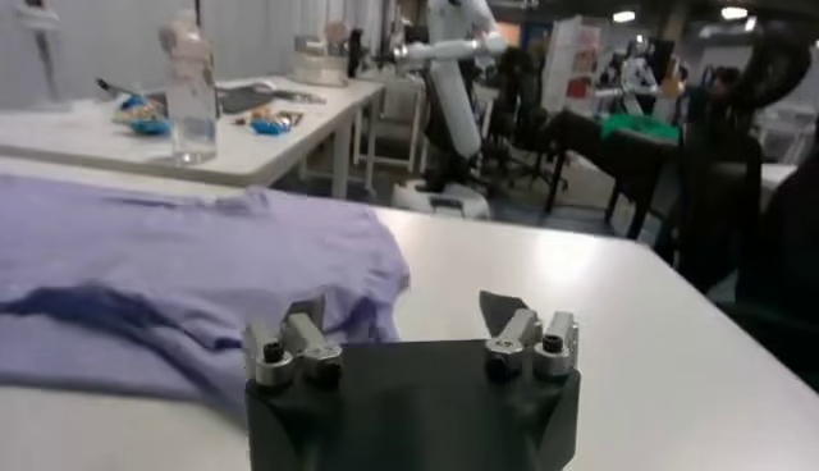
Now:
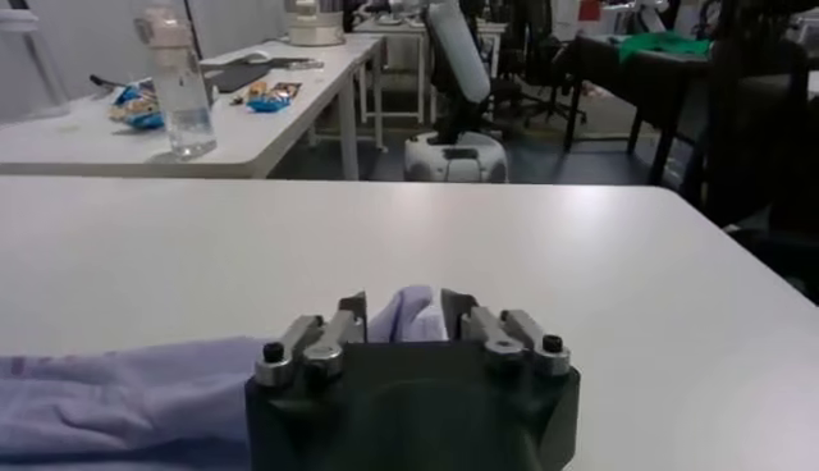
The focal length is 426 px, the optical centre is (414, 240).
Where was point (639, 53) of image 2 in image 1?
[619, 130]
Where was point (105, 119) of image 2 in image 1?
[107, 120]
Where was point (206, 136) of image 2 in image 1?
[208, 146]
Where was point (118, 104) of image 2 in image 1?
[122, 108]
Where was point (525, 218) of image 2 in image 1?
[509, 253]
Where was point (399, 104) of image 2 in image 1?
[393, 150]
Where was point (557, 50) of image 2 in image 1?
[545, 120]
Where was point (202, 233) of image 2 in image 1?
[196, 230]
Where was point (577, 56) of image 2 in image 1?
[563, 128]
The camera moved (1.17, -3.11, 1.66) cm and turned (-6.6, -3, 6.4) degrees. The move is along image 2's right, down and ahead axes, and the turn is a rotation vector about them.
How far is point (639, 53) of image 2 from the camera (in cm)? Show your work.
In image 1: (619, 130)
Lens distortion: small
Without the rotation = (619, 130) rotated by (6.6, 3, -6.4) degrees = (639, 47)
Parallax in y = 47 − 53 = -6 px, too small to triangulate
Estimated depth ≈ 203.4 cm
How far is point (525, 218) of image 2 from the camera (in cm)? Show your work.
In image 1: (509, 253)
Lens distortion: small
Without the rotation = (509, 253) rotated by (6.6, 3, -6.4) degrees = (531, 192)
Parallax in y = 192 − 218 = -26 px
Pixels from centre = 192 − 240 = -48 px
Depth = (focal length × move down − pixels from centre × move ahead) ÷ parallax = (426 × (-3.11) − (-48) × 1.66) ÷ (-26) = (-1324.86 − (-79.68)) ÷ (-26) = -1245.18 ÷ (-26) = 47.9 cm
